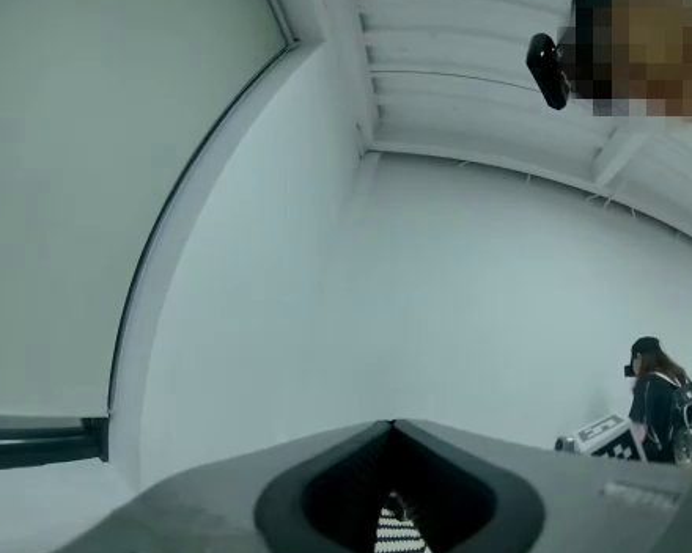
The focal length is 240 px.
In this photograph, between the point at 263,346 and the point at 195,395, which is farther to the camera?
the point at 263,346

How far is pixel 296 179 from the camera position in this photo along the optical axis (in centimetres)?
117.2

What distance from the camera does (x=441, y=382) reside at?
1255 mm

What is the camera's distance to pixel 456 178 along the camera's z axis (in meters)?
1.657

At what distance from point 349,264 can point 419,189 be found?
30.88 inches

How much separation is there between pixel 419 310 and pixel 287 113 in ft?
4.207

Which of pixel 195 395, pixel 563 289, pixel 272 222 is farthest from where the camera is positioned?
pixel 563 289

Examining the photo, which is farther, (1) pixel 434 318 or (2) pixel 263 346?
(1) pixel 434 318

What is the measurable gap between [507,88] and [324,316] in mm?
1931

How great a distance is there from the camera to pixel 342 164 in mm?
1592

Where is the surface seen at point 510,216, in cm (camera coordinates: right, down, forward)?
(117.6, -46.7, 146.3)

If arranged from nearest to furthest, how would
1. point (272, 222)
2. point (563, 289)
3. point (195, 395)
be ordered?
1. point (195, 395)
2. point (272, 222)
3. point (563, 289)

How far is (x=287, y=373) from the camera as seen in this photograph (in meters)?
1.371

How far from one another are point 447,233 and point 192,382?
1.634 meters

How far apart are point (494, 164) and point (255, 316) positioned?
1878 mm

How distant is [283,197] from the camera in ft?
3.651

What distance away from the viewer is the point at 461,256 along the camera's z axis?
1461mm

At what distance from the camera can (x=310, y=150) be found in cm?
121.7

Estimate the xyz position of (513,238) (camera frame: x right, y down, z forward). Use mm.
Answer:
(1157, -292, 1409)

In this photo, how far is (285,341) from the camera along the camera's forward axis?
131.9 cm

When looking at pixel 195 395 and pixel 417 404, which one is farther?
pixel 417 404

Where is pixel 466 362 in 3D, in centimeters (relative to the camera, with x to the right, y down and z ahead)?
(71.8, 51.6, 125.3)

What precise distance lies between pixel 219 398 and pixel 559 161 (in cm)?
259.8
